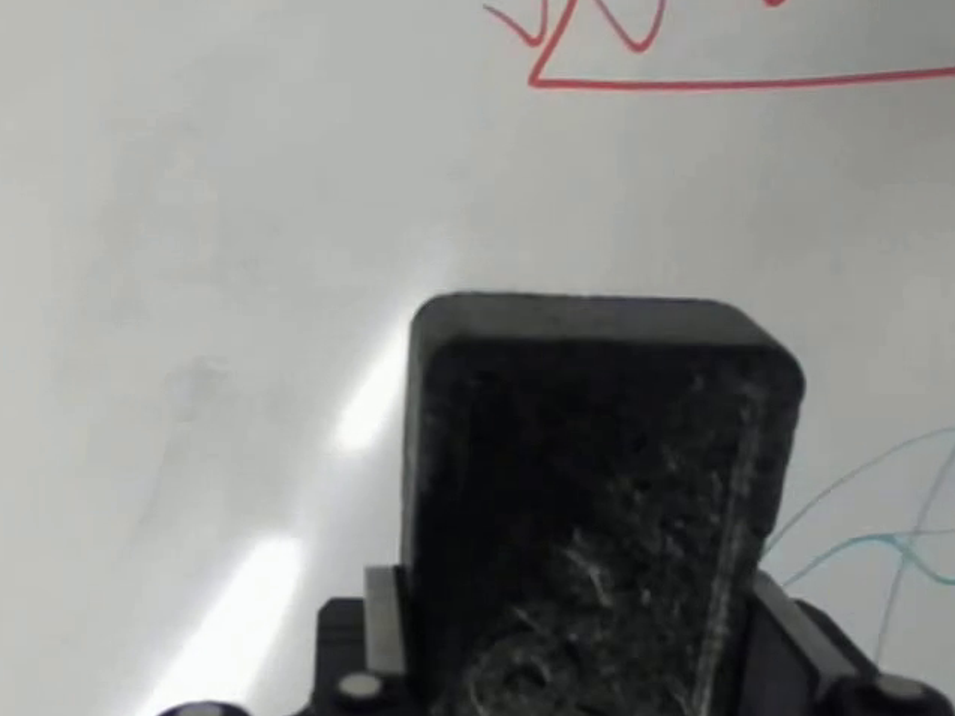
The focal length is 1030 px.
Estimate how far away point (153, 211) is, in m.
0.319
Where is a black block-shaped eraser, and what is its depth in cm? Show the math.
Pixel: (600, 459)
Opposite edges: (400, 541), (749, 590)
Size in the image = √((749 - 400)² + (590 - 541)²) = 352 px
Real size ≈ 4.9 cm
Distance = focal length · real size / size in the image = 1030 · 4.9 / 352 = 14.3 cm
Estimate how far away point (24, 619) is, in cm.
39.9
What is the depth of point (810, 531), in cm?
31.7
